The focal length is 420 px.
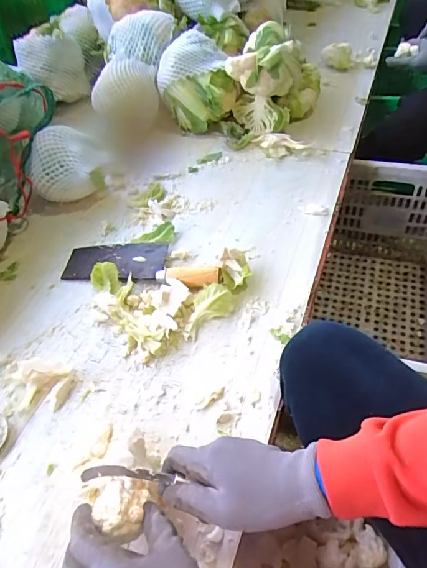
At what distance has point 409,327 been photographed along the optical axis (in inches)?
38.37

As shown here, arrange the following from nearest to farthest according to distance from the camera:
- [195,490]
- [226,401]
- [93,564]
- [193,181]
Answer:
[93,564]
[195,490]
[226,401]
[193,181]

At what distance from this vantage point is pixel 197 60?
90.3 cm

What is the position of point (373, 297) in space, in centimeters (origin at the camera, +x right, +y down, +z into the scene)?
(39.5, 3.5, 104.1)

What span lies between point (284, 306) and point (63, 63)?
86.6cm

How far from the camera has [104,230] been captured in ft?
2.514

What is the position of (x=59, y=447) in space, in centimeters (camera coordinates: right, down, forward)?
(-18.7, 19.9, 51.2)

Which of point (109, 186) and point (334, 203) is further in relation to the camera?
point (109, 186)

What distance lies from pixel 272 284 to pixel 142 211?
11.59 inches

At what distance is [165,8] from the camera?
1.021m

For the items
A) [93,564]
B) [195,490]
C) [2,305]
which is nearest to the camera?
[93,564]

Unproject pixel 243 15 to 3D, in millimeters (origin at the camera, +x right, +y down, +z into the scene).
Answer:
(83, -750, 1176)

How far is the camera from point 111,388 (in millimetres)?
561

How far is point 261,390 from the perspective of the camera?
540 millimetres

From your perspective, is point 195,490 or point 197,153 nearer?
point 195,490

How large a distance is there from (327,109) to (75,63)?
0.667 meters

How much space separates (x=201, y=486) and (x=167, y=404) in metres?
0.183

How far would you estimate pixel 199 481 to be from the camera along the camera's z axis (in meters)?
0.369

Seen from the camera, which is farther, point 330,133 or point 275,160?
point 330,133

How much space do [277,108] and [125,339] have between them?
604 mm

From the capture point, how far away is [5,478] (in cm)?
48.9

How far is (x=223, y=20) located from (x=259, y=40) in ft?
0.565

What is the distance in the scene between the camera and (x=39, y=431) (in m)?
0.525
